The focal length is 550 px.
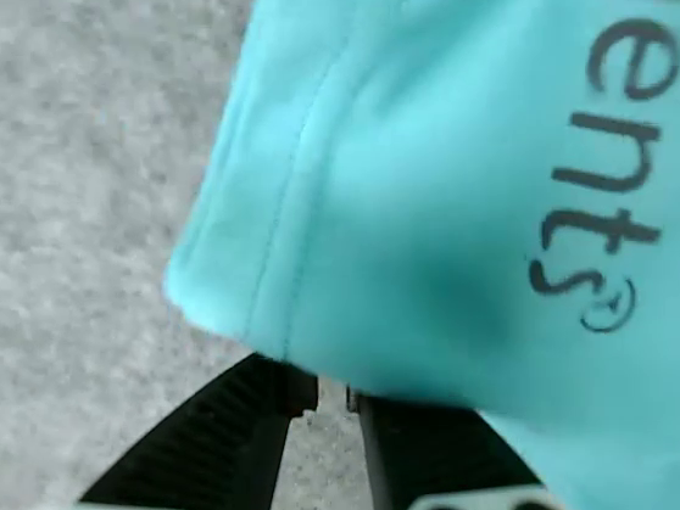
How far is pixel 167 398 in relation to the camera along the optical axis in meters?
0.172

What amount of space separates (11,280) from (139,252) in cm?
3.7

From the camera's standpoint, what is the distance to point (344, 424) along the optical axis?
0.173m

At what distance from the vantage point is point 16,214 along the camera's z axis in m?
0.143

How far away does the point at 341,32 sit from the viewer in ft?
0.343

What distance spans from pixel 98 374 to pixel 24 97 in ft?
0.270

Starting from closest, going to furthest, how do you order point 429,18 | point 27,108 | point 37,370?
point 429,18 < point 27,108 < point 37,370

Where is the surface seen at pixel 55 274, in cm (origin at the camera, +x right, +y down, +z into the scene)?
(-7.7, 0.5, 15.1)

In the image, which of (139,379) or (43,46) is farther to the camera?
(139,379)

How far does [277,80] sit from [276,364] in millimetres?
58

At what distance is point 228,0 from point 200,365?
101 mm

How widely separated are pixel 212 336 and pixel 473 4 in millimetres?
110

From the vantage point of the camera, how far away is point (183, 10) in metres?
0.120

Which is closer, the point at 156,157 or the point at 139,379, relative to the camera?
the point at 156,157

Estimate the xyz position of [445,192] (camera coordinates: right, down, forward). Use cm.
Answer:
(2.1, -1.2, 11.1)

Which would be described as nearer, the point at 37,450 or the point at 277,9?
the point at 277,9

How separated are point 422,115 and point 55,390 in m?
0.139

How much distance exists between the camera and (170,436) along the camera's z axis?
94 mm

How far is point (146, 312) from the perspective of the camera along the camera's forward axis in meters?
0.157

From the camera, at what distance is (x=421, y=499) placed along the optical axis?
0.263ft

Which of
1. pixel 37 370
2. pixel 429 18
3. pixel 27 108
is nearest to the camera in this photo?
pixel 429 18

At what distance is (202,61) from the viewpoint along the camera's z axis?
125 millimetres

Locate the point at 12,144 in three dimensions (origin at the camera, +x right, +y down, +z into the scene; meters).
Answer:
(-0.079, -0.027, 0.134)
